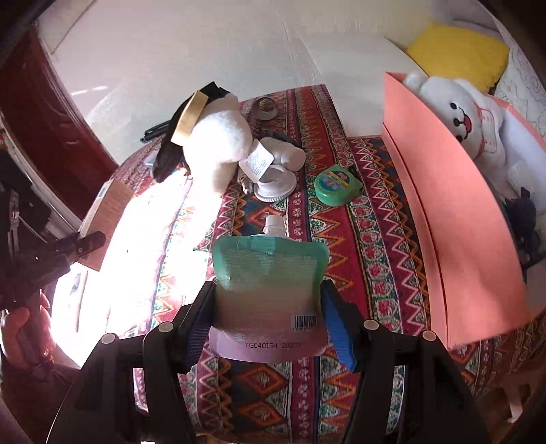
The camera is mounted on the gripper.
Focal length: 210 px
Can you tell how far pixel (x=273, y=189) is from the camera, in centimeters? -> around 28.9 centimeters
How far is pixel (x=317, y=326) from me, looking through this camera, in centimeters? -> around 10.0 centimeters
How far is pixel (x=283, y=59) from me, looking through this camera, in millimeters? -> around 546 millimeters
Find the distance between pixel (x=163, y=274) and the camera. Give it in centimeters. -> around 29.1 centimeters
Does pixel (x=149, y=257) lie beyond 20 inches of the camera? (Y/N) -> N
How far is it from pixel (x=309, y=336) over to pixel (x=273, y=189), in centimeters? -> around 22.3 centimeters
